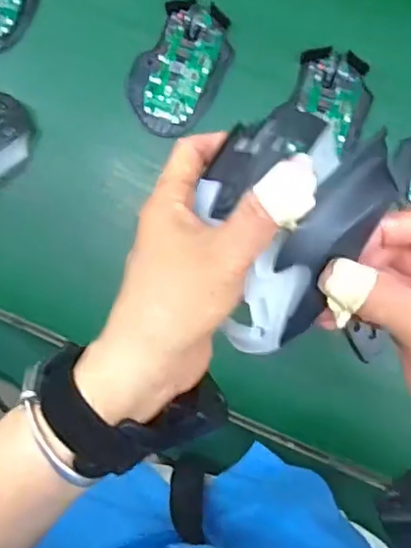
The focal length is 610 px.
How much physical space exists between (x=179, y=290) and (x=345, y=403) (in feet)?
1.167

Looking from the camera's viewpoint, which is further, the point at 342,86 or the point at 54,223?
the point at 54,223

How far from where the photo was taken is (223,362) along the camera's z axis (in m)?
0.563

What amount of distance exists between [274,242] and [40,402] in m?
0.124

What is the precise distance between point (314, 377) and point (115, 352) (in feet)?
1.120

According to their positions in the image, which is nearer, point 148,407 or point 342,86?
point 148,407

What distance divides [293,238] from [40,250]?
0.471 meters

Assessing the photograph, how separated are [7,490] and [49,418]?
38 mm

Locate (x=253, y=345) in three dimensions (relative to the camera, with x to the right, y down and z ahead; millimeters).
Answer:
(23, 34, 294)

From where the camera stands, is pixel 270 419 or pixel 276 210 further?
pixel 270 419

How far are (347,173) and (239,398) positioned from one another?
0.345 metres

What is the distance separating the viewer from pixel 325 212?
10.28 inches

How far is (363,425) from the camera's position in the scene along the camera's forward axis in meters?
0.561

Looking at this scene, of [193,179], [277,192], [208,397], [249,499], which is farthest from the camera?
[249,499]

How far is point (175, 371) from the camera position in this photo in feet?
0.889

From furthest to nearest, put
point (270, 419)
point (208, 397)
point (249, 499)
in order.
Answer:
point (270, 419)
point (249, 499)
point (208, 397)

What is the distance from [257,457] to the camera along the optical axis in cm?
46.2

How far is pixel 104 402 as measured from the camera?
0.262m

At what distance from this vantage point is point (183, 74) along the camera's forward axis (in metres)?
0.512

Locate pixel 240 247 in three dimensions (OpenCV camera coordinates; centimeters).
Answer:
(1.5, -1.1, 25.6)

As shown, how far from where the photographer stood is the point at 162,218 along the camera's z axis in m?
0.279

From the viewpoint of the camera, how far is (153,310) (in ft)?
0.848

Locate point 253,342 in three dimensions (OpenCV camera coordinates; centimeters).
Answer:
(2.3, 3.2, 29.2)
